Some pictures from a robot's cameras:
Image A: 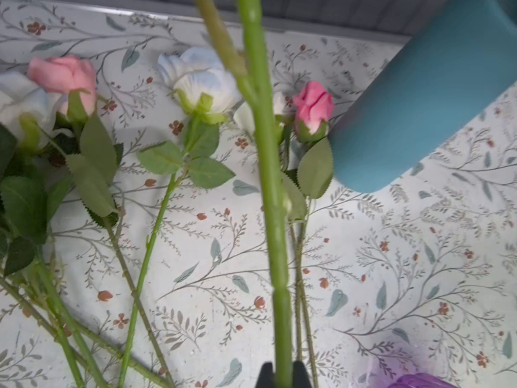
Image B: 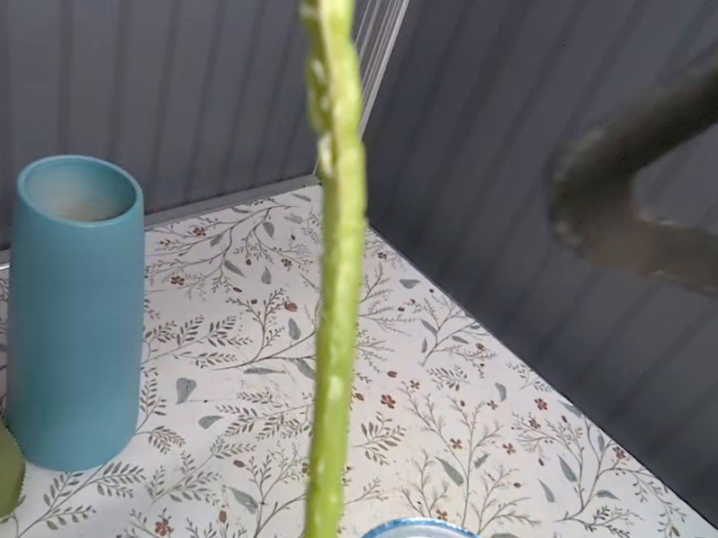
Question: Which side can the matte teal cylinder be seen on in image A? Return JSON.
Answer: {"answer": "right"}

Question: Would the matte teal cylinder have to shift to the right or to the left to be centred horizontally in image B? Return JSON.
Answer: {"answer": "right"}

